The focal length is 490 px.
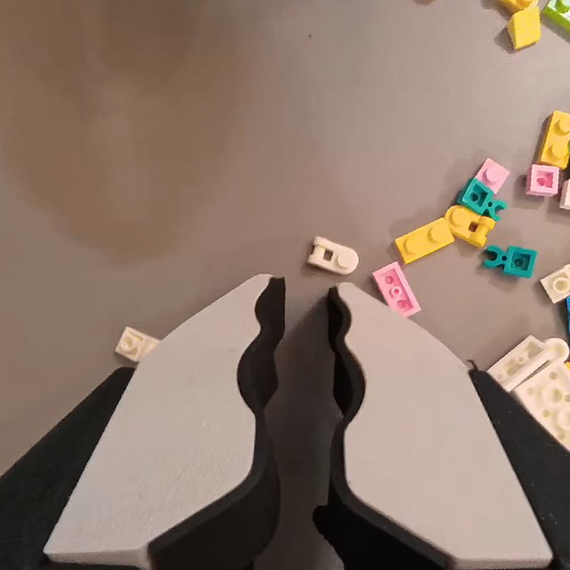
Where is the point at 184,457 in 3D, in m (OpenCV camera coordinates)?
(-0.015, 0.027, 0.074)

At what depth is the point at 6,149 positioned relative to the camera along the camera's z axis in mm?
155

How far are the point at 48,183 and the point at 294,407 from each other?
10.0 cm

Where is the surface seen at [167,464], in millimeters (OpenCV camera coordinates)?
(-18, 28, 73)

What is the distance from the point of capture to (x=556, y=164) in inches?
5.76

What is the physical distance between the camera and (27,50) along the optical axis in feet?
0.520

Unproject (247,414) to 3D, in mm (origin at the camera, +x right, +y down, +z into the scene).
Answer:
(-6, 23, 82)

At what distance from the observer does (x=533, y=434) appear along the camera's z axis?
0.077 meters

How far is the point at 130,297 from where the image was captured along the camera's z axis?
0.487 feet

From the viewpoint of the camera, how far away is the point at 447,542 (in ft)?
0.200

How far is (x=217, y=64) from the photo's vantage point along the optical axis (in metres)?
0.157

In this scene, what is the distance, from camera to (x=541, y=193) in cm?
14.5

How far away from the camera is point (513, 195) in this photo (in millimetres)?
149
